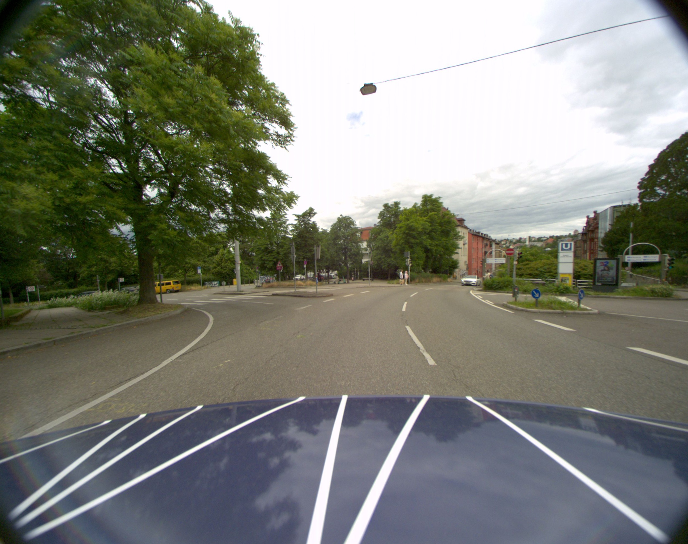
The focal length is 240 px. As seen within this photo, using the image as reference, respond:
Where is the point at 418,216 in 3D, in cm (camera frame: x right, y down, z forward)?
(1091, -866, 3600)

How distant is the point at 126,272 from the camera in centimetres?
4380

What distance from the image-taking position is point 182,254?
912cm

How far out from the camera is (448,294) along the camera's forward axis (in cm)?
1707

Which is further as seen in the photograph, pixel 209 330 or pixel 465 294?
pixel 465 294

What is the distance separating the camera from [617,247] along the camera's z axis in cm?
5217

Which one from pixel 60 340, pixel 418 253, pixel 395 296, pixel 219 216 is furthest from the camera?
pixel 418 253

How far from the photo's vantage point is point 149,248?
805 cm

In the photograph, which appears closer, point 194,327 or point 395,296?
point 194,327

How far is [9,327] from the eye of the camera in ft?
27.9

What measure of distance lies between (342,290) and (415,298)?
8.93m

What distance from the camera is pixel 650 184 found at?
3145 cm

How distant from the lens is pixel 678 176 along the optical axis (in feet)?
109

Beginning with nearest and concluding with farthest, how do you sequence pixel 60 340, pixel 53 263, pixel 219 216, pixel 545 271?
pixel 60 340 → pixel 219 216 → pixel 545 271 → pixel 53 263

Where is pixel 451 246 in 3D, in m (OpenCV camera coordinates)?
(15.42, -4.13, 35.10)

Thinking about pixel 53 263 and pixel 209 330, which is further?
pixel 53 263

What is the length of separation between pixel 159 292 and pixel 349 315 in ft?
33.4

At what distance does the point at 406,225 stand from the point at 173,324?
25752 mm

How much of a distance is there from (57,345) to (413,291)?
18597 mm

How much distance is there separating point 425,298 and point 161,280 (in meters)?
14.6

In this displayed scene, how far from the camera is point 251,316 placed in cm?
942

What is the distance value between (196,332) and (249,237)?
4885mm

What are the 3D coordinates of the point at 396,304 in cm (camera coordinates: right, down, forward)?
(264, 152, 1238)
